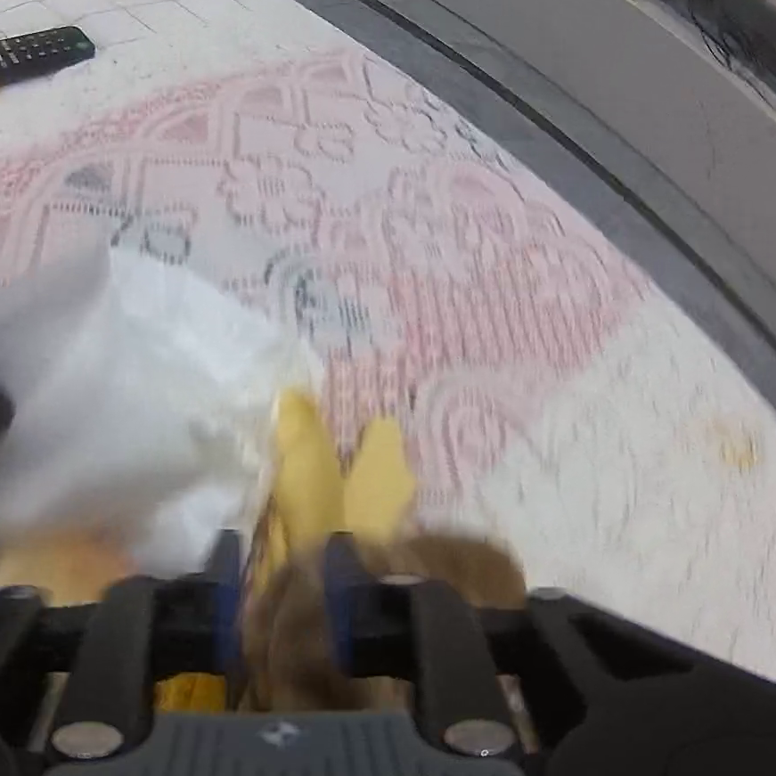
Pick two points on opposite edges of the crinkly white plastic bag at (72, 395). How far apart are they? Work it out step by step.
Real size: about 7.2 cm
Edges: (63, 528), (83, 253)
Size in pixels = sqrt((83 - 63)^2 + (528 - 253)^2) = 276 px
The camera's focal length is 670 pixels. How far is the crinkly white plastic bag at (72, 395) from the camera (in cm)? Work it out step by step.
Distance = focal length * real size / size in pixels = 670 * 7.2 / 276 = 17.5 cm
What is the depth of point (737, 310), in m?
1.124
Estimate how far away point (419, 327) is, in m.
0.322
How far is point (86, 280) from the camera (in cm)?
16.6
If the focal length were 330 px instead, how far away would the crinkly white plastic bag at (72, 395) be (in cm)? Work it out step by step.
Distance = focal length * real size / size in pixels = 330 * 7.2 / 276 = 8.6 cm
